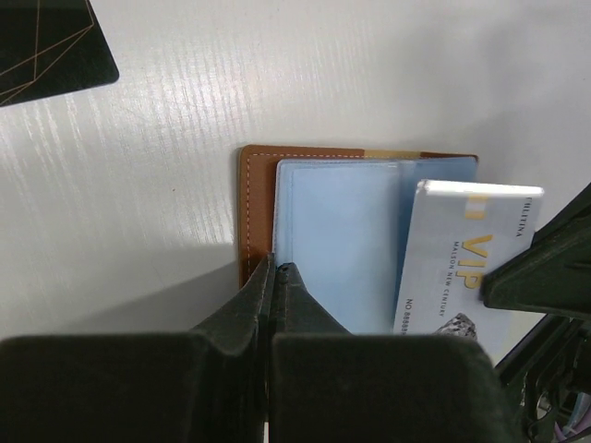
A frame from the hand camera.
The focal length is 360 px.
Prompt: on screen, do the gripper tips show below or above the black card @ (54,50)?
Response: below

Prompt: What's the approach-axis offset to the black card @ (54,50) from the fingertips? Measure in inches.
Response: 1.0

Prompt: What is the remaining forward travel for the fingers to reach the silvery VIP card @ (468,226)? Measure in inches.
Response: 0.7

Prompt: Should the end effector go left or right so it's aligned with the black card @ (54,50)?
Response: left

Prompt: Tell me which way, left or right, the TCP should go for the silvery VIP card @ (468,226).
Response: right

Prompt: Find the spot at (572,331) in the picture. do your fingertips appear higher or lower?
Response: higher

